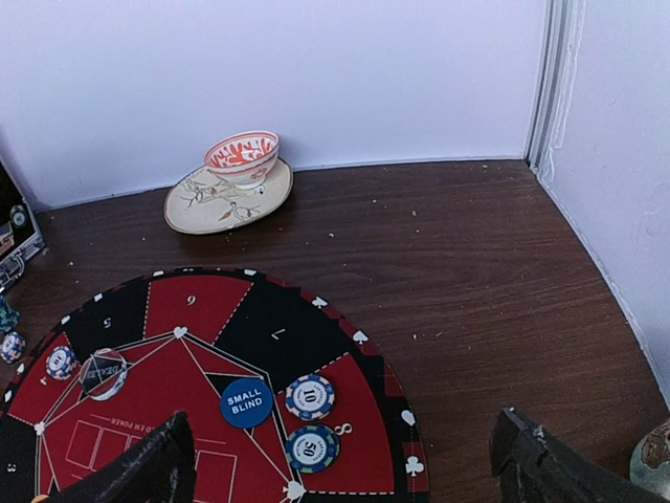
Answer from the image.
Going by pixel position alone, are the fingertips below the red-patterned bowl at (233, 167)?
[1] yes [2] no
[1] yes
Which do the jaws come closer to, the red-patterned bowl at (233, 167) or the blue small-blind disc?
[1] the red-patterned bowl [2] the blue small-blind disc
[2] the blue small-blind disc
